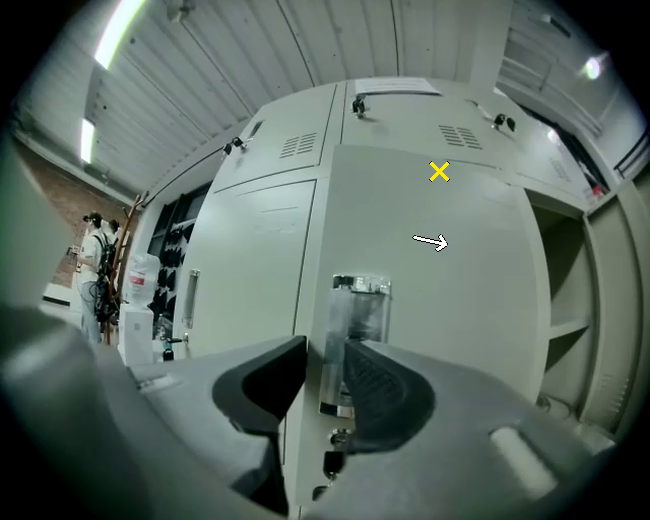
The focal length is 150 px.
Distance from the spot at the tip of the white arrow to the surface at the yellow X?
10.6 cm.
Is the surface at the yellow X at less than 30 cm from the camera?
Yes.
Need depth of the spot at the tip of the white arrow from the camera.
13.1 cm.
